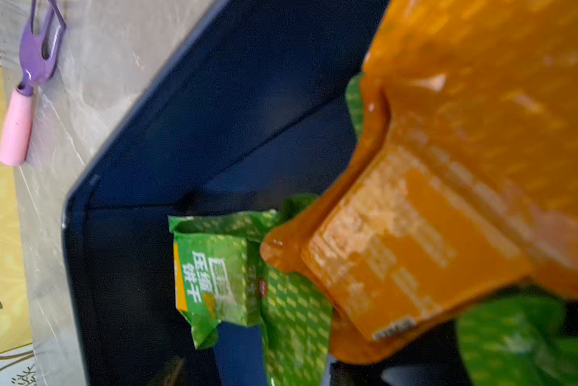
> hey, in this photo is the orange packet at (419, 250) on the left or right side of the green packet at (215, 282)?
Right.
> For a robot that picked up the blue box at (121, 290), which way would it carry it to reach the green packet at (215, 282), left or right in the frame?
Right.
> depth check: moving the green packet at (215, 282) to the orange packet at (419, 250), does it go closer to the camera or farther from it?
Closer.
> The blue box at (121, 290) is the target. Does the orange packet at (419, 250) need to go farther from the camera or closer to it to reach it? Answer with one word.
Farther.
